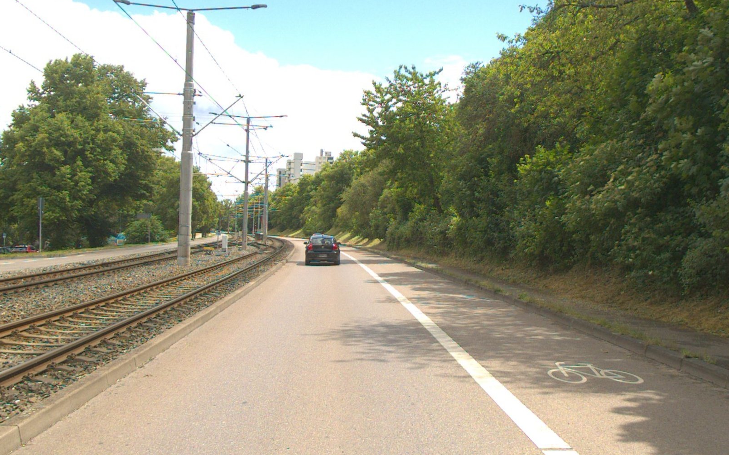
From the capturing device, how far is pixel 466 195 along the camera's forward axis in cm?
2825

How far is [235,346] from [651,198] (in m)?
8.83

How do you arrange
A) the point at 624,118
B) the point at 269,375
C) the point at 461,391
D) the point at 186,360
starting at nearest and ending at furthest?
the point at 461,391 → the point at 269,375 → the point at 186,360 → the point at 624,118

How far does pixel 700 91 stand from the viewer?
13276mm

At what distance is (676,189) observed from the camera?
45.2 feet

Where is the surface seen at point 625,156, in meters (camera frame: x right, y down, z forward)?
(5.54, -1.42, 15.51)

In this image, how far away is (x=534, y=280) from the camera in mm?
20979

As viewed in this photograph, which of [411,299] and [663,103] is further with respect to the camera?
[411,299]

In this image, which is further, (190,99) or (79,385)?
(190,99)

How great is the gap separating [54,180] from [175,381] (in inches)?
1734

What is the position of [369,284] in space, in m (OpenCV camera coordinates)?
(0.18, 1.70, 23.13)

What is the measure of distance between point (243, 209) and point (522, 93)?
4077cm

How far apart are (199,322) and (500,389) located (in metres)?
6.01

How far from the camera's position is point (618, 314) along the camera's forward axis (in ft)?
43.0

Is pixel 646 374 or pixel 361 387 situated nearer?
pixel 361 387

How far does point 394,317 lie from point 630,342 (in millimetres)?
4714

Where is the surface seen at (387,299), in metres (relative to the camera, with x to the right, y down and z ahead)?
(0.55, 1.65, 17.57)

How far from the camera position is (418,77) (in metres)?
43.8

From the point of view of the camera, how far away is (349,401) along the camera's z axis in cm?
680

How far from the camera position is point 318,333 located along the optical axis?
11.4 metres

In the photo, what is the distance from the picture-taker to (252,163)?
204 ft

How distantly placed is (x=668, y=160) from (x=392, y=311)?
5.83 metres

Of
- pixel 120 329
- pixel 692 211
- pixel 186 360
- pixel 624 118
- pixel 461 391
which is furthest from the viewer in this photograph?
pixel 624 118
